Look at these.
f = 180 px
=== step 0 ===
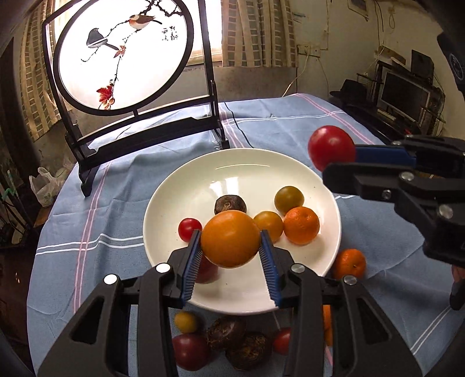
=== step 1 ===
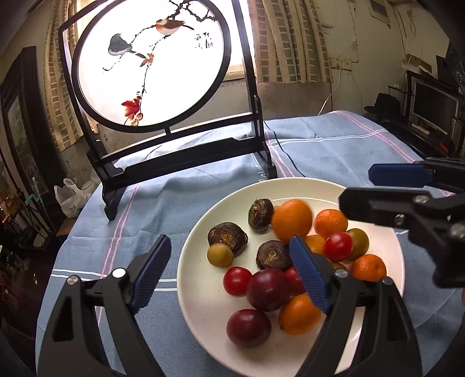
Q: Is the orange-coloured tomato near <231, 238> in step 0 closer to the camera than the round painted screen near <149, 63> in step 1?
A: Yep
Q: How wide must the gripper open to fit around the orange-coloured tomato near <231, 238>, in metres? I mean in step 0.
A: 0.037
